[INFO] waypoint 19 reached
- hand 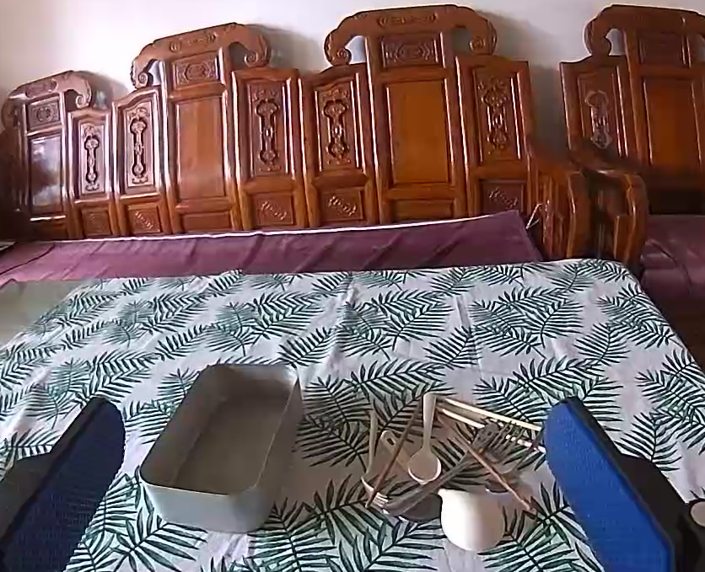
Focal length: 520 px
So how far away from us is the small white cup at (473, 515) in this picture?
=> Approximately 1.3 feet.
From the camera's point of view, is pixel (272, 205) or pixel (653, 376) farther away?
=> Pixel (272, 205) is further.
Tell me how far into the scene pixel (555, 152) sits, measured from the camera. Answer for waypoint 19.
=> It's 4.6 feet away.
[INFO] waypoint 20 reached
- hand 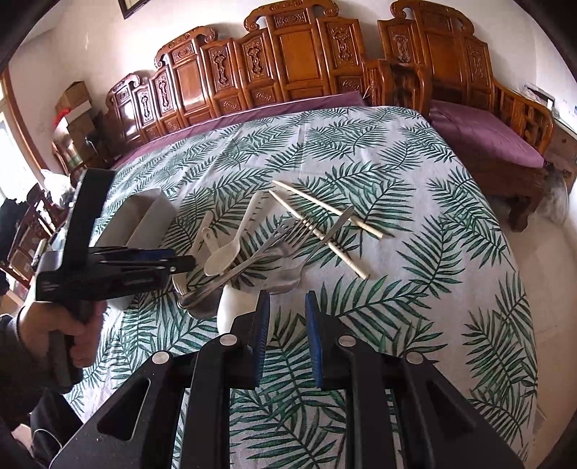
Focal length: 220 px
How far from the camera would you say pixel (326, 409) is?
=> Roughly 0.5 feet.
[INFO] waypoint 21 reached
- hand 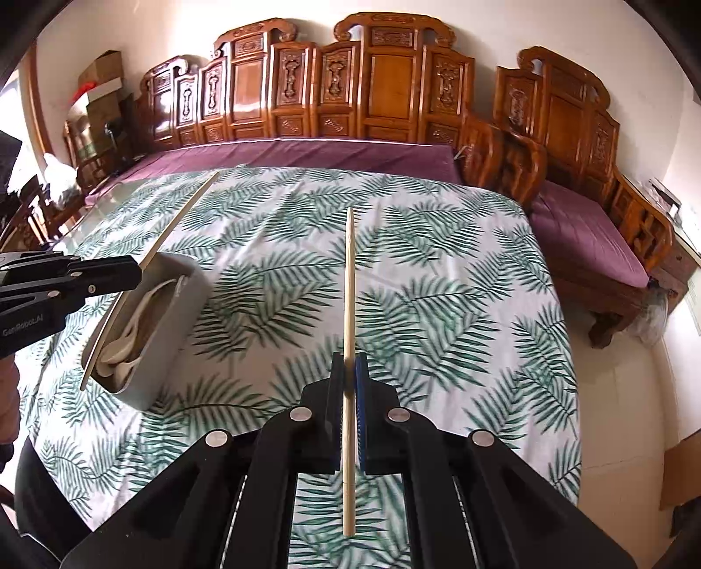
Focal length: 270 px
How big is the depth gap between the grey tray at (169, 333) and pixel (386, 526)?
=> 0.3 feet farther.
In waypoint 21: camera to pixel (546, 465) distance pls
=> About 0.6 feet.
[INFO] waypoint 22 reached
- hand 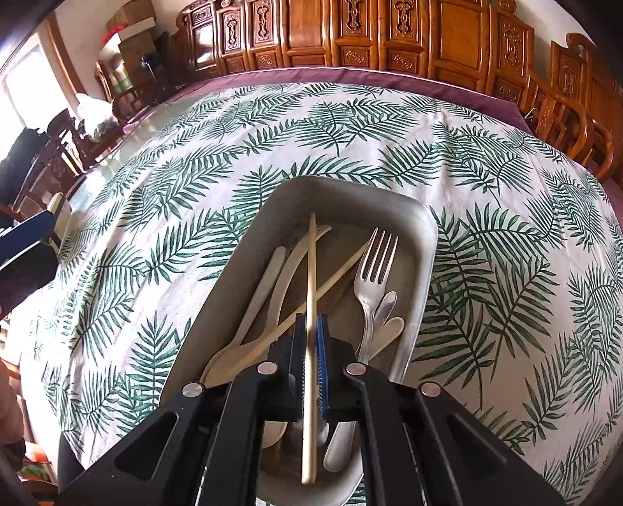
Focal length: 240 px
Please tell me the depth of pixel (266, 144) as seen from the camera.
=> The camera is 1.0 feet from pixel (266, 144).
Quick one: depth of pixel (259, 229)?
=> It's about 0.6 feet away.
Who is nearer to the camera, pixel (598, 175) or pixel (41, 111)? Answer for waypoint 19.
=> Pixel (598, 175) is nearer the lens.
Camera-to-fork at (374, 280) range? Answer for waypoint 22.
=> The depth is 0.6 feet.
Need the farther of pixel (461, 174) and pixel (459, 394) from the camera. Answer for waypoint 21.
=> Pixel (461, 174), it's more distant.
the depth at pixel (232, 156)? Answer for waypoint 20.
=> Estimated at 1.5 feet.
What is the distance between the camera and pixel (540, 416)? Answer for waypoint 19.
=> 1.8 feet from the camera.
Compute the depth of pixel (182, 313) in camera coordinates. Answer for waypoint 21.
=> 0.9 feet, roughly.
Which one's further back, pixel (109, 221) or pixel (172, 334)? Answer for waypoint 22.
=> pixel (109, 221)
